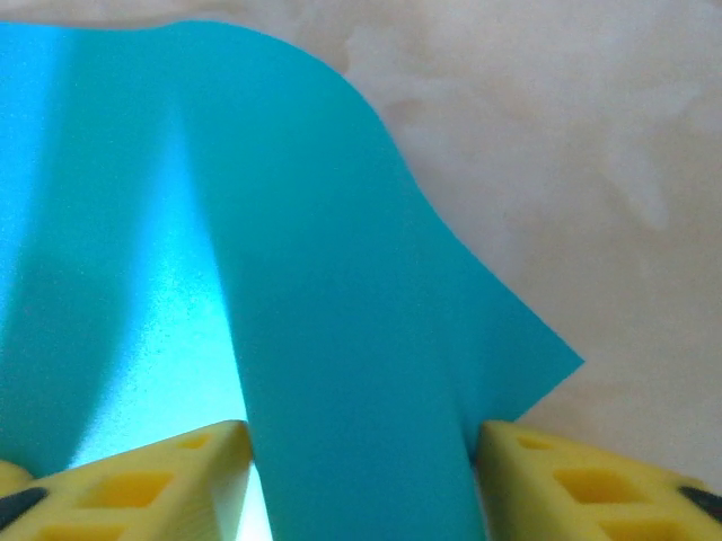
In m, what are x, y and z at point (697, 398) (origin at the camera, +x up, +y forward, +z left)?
(-0.023, 0.084, -0.064)

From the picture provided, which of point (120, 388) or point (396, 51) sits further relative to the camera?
point (120, 388)

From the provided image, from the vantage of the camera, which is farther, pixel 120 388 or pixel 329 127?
pixel 120 388

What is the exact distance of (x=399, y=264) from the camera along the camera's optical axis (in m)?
0.094

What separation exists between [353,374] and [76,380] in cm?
8.1

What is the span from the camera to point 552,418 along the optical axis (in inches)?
3.59

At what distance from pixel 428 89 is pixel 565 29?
1.08 inches

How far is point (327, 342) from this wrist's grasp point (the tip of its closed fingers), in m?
0.023

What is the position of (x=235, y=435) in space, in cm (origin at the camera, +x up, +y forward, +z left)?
(-3.0, 8.3, 2.4)

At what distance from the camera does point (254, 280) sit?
103 millimetres

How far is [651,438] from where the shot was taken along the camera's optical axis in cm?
8.7

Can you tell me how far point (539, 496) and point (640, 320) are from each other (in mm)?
43

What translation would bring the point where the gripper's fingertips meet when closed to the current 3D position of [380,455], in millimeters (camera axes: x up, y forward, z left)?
(-4, 3, -4)

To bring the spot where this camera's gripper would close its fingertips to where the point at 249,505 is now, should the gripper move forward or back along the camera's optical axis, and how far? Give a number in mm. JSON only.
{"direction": "forward", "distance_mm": 19}

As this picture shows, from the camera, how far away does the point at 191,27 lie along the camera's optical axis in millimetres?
101

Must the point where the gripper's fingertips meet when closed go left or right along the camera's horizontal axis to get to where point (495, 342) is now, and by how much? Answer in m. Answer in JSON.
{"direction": "right", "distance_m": 0.027}

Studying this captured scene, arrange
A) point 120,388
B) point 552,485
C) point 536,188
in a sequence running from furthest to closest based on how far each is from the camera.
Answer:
point 120,388 > point 536,188 > point 552,485

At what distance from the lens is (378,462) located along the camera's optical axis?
96 millimetres

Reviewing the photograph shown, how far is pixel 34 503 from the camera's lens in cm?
6.1

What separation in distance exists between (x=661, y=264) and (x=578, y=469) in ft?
0.137

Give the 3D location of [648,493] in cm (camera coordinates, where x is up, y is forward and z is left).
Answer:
(-3.1, 6.3, -4.1)

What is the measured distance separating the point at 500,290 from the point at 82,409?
115mm

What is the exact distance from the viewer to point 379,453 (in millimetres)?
96

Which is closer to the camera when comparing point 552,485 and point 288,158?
point 552,485

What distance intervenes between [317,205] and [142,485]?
0.202ft

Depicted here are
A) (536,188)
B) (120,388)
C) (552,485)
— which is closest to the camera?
(552,485)

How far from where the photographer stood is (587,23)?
8.2 centimetres
